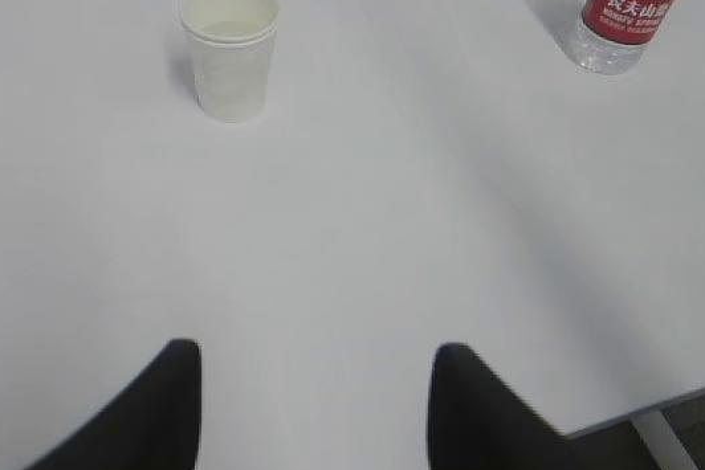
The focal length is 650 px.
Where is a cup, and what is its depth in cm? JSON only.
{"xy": [228, 16], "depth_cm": 48.7}
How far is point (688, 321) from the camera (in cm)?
40.5
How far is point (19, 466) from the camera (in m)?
0.321
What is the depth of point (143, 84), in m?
0.515
